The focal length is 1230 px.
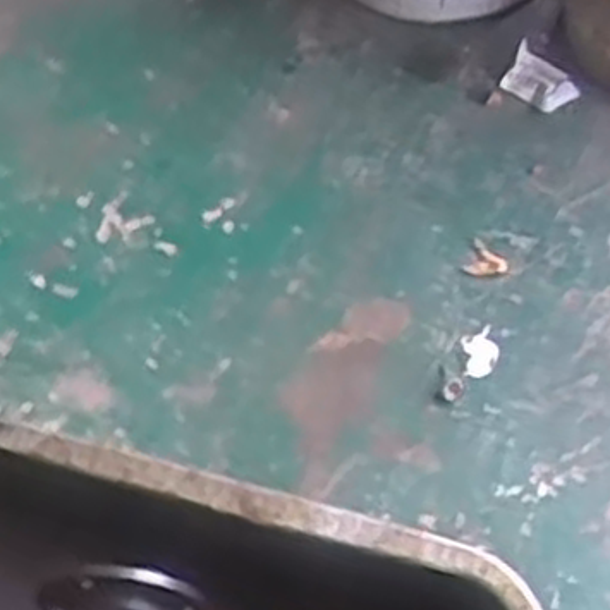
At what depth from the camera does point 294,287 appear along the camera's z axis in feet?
3.251

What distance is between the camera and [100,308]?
3.273 ft

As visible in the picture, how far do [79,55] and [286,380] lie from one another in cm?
38.7

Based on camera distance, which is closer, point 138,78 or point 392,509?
point 392,509

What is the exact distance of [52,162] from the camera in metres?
1.076

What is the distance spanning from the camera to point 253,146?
107.6 cm

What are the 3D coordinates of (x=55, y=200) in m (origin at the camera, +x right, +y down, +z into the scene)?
(-0.210, -0.089, 1.060)

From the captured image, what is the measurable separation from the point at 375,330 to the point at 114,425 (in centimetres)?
20.7

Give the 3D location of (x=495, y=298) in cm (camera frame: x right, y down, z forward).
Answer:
(15.0, -0.5, 96.6)

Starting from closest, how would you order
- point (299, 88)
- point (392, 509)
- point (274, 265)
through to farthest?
point (392, 509)
point (274, 265)
point (299, 88)

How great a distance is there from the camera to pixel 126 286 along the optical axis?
1005 mm

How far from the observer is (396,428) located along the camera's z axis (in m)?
0.915

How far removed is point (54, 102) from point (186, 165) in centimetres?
14.2

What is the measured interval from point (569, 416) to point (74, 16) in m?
0.594

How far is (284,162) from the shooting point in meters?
1.065

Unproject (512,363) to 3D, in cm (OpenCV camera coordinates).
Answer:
(15.9, 4.5, 93.8)

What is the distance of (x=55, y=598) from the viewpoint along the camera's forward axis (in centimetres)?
74.7

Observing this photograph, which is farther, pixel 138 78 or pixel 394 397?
pixel 138 78

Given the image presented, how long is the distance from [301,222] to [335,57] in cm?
19.1

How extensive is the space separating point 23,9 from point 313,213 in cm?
36.4

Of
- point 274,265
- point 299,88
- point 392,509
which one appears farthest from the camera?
point 299,88

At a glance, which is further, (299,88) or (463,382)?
(299,88)

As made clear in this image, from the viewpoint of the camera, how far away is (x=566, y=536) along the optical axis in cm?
86.1
